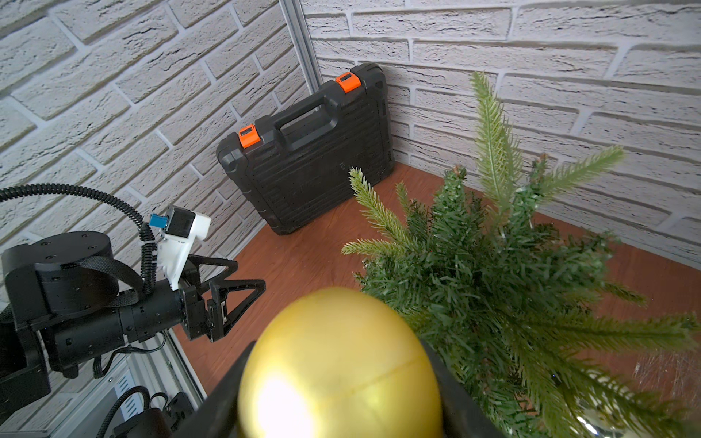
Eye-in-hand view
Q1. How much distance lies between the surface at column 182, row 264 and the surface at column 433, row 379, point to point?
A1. 33.4cm

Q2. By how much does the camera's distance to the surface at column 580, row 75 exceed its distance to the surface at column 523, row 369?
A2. 18.6cm

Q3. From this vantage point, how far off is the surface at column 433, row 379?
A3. 7.4cm

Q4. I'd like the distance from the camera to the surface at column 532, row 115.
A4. 43.6cm

